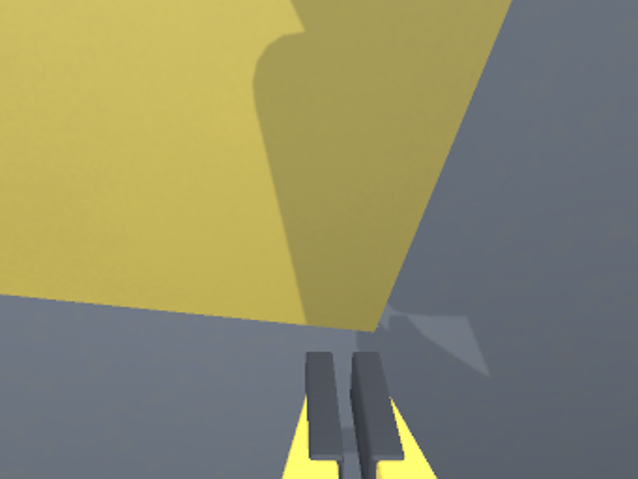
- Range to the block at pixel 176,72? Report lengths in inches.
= 2.0
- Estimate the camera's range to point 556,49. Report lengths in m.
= 0.119
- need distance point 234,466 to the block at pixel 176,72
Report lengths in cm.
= 18.7
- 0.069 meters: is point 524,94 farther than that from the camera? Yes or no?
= yes
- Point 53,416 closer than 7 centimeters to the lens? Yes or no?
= no
